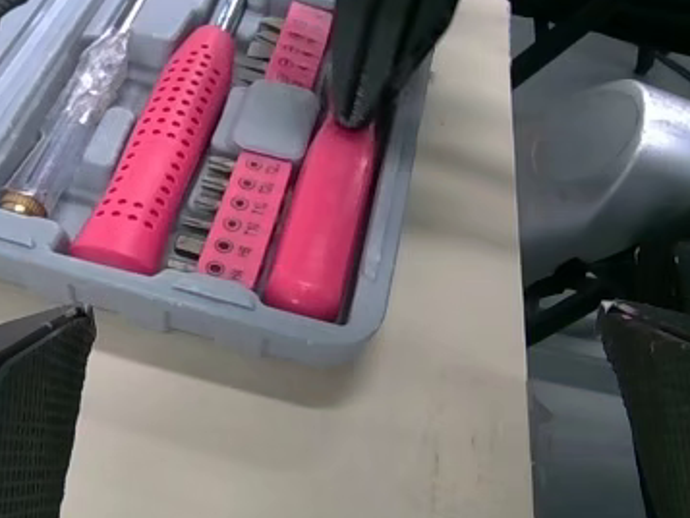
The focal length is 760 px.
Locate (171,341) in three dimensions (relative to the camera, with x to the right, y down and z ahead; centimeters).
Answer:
(-4.6, 2.1, 19.5)

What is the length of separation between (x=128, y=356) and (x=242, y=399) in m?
0.031

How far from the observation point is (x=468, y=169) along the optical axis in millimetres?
246

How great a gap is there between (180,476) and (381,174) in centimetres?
10.2

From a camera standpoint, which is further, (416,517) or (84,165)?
(84,165)

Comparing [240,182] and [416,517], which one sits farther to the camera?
[240,182]

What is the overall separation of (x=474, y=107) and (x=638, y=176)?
0.145 m

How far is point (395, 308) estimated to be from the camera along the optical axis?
8.30 inches

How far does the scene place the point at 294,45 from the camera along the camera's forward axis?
0.818ft

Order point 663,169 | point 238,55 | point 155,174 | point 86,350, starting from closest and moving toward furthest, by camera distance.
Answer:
point 86,350 < point 155,174 < point 238,55 < point 663,169

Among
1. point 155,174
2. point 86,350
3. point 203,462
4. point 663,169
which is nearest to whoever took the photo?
point 86,350

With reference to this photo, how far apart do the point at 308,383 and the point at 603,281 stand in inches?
9.64

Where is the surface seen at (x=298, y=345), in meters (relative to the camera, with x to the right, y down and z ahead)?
(-0.012, 0.021, 0.186)

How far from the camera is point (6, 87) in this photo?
0.212 m

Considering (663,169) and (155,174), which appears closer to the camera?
(155,174)

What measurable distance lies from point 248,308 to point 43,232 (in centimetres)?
5.6

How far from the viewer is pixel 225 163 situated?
22.0 centimetres

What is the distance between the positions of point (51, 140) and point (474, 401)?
13.6 cm

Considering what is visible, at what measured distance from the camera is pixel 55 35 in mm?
230

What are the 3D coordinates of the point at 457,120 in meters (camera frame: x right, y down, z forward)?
(0.037, -0.047, 0.260)

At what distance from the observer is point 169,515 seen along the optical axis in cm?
17.0

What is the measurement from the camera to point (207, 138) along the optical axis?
227 mm

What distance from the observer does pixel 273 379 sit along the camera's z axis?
0.631 ft
